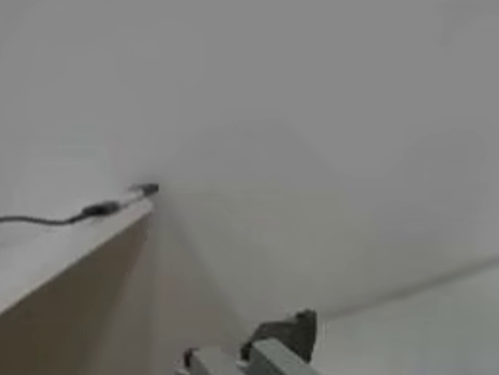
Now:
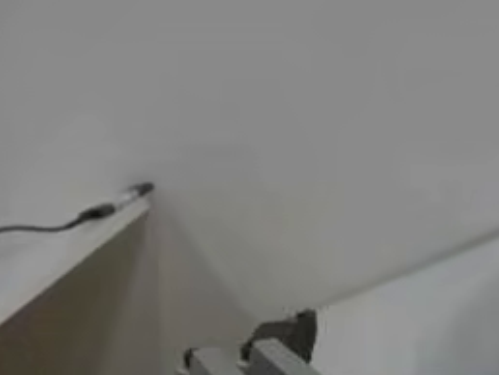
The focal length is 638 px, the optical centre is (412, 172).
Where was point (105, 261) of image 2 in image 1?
[103, 259]
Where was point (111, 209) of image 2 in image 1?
[114, 207]
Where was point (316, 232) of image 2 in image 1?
[318, 246]
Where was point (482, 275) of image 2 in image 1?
[484, 301]
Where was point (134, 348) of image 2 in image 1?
[123, 350]
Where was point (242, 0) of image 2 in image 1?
[265, 9]
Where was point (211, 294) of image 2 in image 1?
[207, 301]
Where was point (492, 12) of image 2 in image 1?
out of view
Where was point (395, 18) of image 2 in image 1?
[415, 38]
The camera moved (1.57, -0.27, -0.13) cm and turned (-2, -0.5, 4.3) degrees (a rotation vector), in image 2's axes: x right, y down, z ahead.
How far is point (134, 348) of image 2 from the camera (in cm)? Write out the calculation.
Match in image 1: (123, 350)
Lens distortion: small
Without the rotation = (123, 350) rotated by (2, 0.5, -4.3) degrees = (146, 346)
Disparity in x = 146 - 134 = 12 px
Pixels from centre = 146 - 412 = -266 px
Depth = (focal length * move right - pixels from centre * move ahead) / disparity = (638 * 1.57 - (-266) * (-0.13)) / 12 = (1001.66 - 34.58) / 12 = 967.08 / 12 = 80.6 cm
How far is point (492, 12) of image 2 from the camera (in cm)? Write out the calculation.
Match in image 1: out of view, so can't triangulate
Depth ~ 66.8 cm
